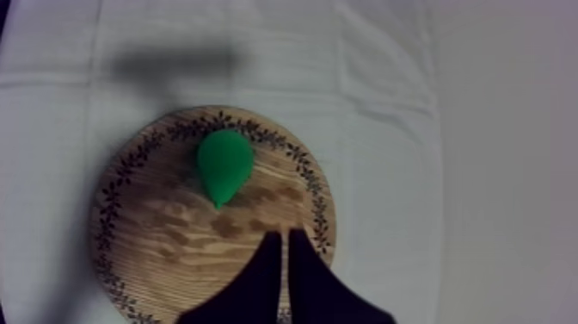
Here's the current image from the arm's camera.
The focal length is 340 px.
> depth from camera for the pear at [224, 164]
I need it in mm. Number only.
335
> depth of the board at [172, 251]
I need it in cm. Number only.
35.5
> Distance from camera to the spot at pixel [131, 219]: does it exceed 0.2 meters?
yes
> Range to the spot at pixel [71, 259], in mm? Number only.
300
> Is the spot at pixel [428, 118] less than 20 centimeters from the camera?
no
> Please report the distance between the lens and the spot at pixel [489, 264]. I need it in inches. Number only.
18.4
